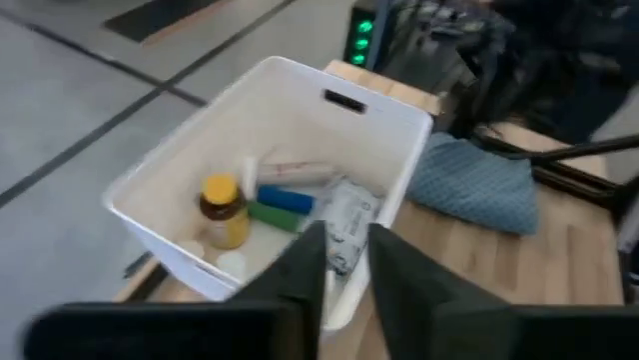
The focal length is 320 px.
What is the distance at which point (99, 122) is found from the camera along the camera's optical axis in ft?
5.980

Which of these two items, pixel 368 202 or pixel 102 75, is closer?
pixel 368 202

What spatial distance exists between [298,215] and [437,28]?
2449 mm

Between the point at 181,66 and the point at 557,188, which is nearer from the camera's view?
the point at 557,188

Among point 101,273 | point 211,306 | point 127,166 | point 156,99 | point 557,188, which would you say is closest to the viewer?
point 211,306

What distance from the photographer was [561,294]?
1.894 feet

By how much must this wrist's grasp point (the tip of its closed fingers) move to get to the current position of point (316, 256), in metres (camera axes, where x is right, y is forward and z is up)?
(-0.012, -0.031, 0.001)

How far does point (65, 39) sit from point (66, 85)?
1.823 feet

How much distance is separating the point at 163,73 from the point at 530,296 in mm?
2326

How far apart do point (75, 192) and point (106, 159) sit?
225 mm

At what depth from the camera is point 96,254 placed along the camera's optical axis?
136.1cm

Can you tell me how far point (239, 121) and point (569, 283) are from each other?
666mm

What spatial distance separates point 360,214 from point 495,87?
0.309 metres

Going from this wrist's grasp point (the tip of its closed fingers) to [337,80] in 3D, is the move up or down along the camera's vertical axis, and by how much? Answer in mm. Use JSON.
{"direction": "up", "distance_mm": 189}

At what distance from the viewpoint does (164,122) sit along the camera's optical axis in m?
1.878

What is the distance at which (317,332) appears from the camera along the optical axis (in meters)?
0.068

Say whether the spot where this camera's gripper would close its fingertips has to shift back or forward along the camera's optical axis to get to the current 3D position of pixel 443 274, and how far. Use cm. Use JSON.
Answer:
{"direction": "back", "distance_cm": 4.0}

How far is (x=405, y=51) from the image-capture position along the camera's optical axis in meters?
2.386

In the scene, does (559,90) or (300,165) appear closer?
(559,90)

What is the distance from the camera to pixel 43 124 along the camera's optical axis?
1768 millimetres

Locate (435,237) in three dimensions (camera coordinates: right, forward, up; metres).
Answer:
(0.221, 0.626, -0.106)

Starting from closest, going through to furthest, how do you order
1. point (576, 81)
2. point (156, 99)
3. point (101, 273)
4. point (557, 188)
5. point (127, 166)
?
point (576, 81)
point (557, 188)
point (101, 273)
point (127, 166)
point (156, 99)

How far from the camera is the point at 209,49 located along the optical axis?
237.5cm

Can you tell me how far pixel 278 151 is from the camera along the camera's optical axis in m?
0.696

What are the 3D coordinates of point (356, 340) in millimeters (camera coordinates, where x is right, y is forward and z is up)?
(54, 497, -243)

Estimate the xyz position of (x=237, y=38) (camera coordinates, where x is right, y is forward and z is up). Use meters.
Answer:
(-0.658, 2.499, 1.119)

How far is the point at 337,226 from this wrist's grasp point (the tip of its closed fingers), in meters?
0.456
